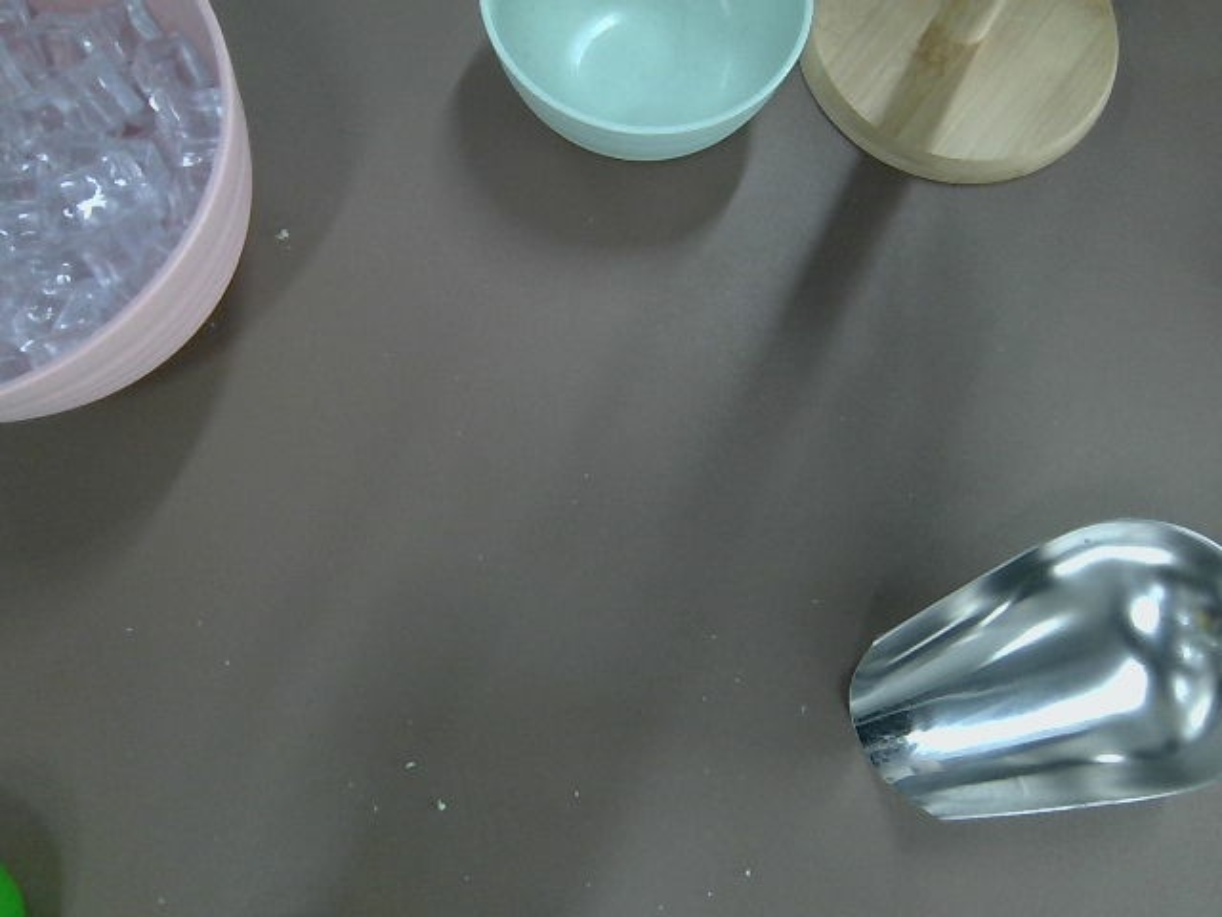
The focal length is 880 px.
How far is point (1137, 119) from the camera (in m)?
0.412
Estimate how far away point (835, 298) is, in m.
0.387
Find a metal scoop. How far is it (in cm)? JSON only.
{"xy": [1041, 690], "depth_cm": 33.3}
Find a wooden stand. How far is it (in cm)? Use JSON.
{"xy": [965, 79], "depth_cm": 40.2}
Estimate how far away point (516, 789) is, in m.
0.339
